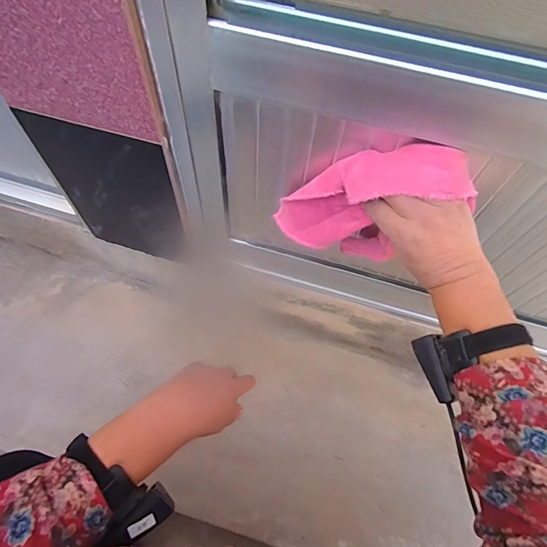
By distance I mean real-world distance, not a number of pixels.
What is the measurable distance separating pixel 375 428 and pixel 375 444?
0.028 meters

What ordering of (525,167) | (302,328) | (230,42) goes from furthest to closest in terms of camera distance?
(302,328) → (525,167) → (230,42)

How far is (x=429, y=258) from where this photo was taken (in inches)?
14.45

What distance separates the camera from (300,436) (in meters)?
0.721

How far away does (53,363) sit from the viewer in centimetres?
74.5

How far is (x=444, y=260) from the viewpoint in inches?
14.43

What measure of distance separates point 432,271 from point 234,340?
48.2 cm

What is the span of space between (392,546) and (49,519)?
580 mm

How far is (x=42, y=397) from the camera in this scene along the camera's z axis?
717 mm

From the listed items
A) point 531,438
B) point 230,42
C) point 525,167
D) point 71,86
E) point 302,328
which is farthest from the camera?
point 302,328

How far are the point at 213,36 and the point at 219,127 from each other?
0.103 m

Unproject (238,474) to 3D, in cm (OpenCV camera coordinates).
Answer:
(-6.4, 36.0, 67.3)

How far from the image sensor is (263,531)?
63.9 cm

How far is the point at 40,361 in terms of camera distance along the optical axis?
2.440ft

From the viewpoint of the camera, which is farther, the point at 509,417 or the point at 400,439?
the point at 400,439

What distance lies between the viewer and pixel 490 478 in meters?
0.298

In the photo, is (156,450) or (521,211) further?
(521,211)

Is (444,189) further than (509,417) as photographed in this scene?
Yes

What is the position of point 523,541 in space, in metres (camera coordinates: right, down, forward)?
(0.173, 0.186, 0.263)

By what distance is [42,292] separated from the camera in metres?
0.813

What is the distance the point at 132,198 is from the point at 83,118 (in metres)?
0.140

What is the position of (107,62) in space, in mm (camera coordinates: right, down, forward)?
(-160, -203, 356)

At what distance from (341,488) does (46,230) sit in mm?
763
